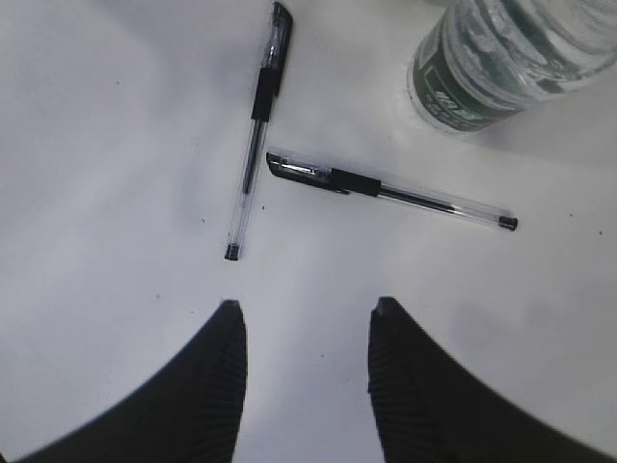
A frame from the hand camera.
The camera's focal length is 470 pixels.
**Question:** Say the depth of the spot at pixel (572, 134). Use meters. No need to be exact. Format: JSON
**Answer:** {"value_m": 0.29}

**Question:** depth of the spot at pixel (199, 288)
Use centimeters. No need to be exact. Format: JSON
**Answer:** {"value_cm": 28}

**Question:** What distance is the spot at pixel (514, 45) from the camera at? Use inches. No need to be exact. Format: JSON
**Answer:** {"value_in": 7}

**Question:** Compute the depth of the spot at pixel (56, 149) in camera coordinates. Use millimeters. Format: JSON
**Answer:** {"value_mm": 284}

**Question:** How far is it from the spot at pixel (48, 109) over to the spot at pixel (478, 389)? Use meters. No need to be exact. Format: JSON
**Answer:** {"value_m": 0.29}

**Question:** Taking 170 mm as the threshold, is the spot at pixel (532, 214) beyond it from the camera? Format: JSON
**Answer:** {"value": true}

